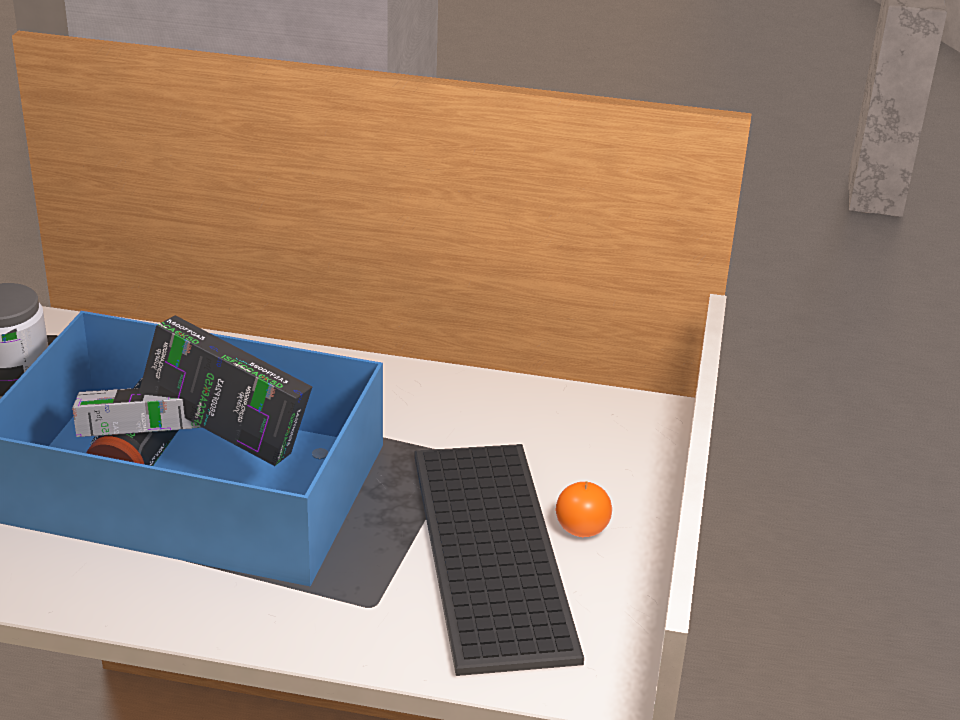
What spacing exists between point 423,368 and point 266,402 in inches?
14.12

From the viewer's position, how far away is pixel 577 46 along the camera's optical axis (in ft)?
16.968

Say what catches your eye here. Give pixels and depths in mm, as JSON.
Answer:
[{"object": "keyboard", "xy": [495, 562], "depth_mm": 1606}]

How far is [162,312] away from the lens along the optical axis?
2.202 meters

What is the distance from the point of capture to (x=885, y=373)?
353.6cm

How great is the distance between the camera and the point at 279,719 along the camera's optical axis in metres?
2.570

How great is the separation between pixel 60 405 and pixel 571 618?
2.215 feet

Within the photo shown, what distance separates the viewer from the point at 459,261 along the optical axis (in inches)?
80.93

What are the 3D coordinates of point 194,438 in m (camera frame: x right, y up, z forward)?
(-0.342, -0.094, 1.793)

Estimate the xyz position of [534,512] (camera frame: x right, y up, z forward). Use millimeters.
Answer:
(61, -171, 1678)

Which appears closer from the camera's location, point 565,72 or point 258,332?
point 258,332

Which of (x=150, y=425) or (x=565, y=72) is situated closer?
(x=150, y=425)

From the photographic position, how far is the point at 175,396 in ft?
5.462

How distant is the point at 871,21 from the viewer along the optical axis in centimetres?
547.8

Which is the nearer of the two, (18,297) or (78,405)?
(78,405)

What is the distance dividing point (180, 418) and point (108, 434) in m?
0.082

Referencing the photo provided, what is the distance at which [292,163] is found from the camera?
202.3 cm

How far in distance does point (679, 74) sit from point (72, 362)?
139.30 inches
